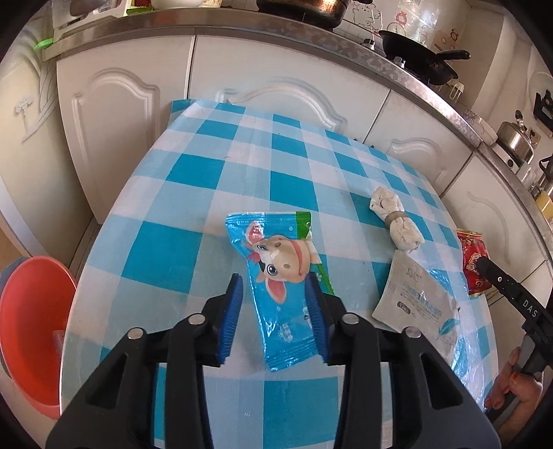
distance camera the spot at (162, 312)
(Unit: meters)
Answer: 0.122m.
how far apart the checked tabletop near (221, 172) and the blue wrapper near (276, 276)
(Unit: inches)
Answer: 5.6in.
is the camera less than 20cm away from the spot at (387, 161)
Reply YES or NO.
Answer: NO.
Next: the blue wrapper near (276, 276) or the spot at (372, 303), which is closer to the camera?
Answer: The blue wrapper near (276, 276).
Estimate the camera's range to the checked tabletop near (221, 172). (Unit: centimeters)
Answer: 22.7cm.
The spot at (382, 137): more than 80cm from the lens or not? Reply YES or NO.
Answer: NO.
